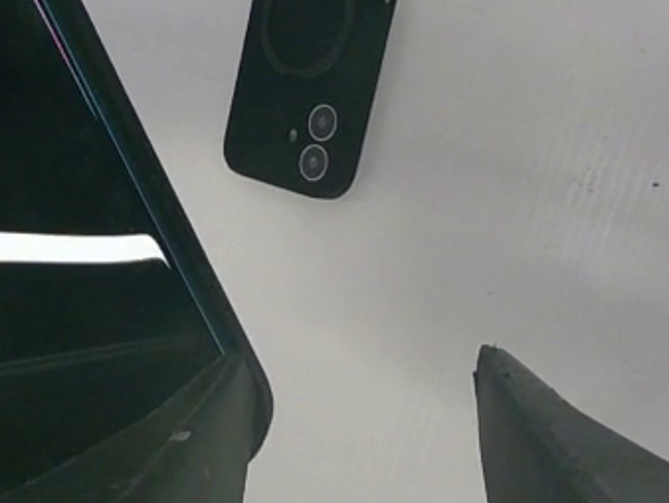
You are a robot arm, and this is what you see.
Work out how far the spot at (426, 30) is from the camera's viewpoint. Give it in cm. That's 31.7 centimeters.
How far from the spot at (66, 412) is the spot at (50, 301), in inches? About 0.9 inches, straight-line.
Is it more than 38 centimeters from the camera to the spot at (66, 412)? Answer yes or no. no
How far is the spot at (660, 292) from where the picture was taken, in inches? Estimated at 10.1 inches.
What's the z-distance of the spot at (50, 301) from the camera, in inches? About 5.8 inches from the camera.
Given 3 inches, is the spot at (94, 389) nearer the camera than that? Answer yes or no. no
